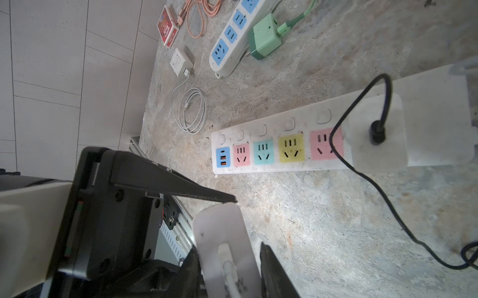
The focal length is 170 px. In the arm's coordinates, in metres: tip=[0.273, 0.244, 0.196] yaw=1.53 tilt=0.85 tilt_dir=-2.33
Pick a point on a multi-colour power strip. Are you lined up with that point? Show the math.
Multi-colour power strip: pixel (229, 49)
Going straight down, the gripper lands at: (232, 253)
Error right in the image ≈ -0.138 m
Error up in the image ≈ 0.251 m
Image right, in the arm's axes = (cos(yaw), sin(yaw)) = (cos(1.53), sin(1.53)) = (0.041, 0.999)
Image up, in the arm's axes = (-sin(yaw), cos(yaw)) = (-0.999, 0.041)
Move = error right × image right + error up × image up = -0.138 × (0.041, 0.999) + 0.251 × (-0.999, 0.041) = (-0.256, -0.128) m
New position = tip + move = (0.273, 0.244) + (-0.256, -0.128) = (0.017, 0.116) m
Distance to move = √((-0.256)² + (-0.128)²) = 0.286 m
Lined up (within 0.02 m)? 0.286 ≥ 0.02, so no
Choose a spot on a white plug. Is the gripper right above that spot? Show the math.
White plug: pixel (181, 64)
Going straight down, the gripper lands at: (232, 253)
Error right in the image ≈ -0.301 m
Error up in the image ≈ 0.285 m
Image right, in the arm's axes = (cos(yaw), sin(yaw)) = (cos(1.53), sin(1.53)) = (0.041, 0.999)
Image up, in the arm's axes = (-sin(yaw), cos(yaw)) = (-0.999, 0.041)
Move = error right × image right + error up × image up = -0.301 × (0.041, 0.999) + 0.285 × (-0.999, 0.041) = (-0.297, -0.289) m
New position = tip + move = (0.273, 0.244) + (-0.297, -0.289) = (-0.024, -0.045) m
Distance to move = √((-0.297)² + (-0.289)²) = 0.414 m
Lined up (within 0.02 m)? 0.414 ≥ 0.02, so no
